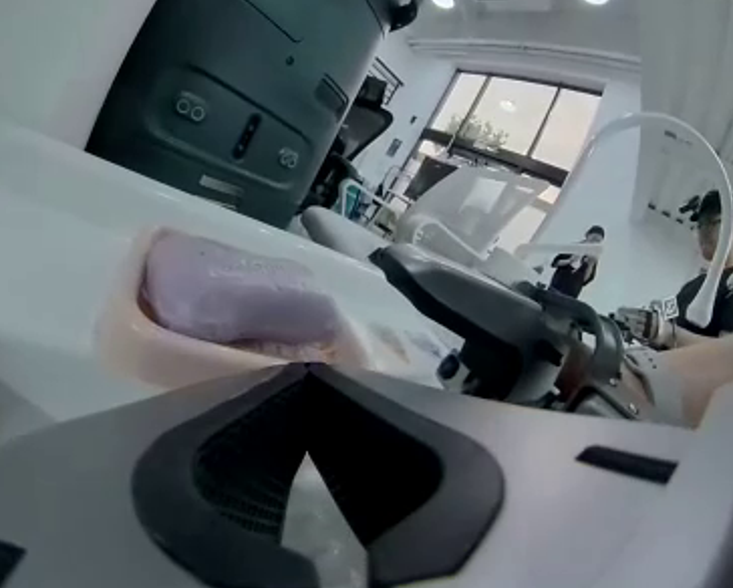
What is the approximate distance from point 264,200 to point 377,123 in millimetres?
1068

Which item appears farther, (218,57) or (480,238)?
(480,238)

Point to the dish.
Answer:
[186, 347]

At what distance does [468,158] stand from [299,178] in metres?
6.094

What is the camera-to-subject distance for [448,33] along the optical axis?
4854 millimetres

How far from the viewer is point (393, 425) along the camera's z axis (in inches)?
3.19

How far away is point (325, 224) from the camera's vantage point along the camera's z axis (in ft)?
2.806

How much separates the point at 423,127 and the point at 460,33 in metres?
2.283

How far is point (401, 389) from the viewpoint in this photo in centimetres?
10.1

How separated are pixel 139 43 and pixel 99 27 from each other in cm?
9.9

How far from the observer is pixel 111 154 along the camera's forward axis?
0.306 m

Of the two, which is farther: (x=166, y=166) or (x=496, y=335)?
(x=166, y=166)

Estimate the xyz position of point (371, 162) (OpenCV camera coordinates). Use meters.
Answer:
(0.199, -3.042, 6.679)

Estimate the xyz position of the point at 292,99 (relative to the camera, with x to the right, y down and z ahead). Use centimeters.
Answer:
(-12.6, -35.6, 47.0)

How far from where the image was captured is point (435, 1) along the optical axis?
167.72 inches

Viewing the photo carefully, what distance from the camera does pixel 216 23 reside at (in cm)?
28.5

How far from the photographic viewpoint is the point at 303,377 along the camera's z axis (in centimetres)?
10.5

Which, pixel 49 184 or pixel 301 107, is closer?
pixel 49 184
